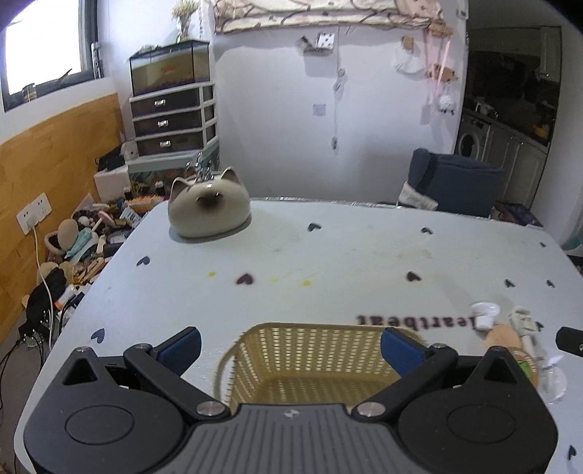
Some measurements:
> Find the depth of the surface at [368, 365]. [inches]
11.9 in
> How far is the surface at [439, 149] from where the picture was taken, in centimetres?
110.9 cm
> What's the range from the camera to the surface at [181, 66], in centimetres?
80.8 cm
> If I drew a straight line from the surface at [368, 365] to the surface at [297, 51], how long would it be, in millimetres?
1196 mm
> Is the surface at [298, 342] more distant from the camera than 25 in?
no
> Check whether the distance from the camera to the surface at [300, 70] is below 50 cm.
no
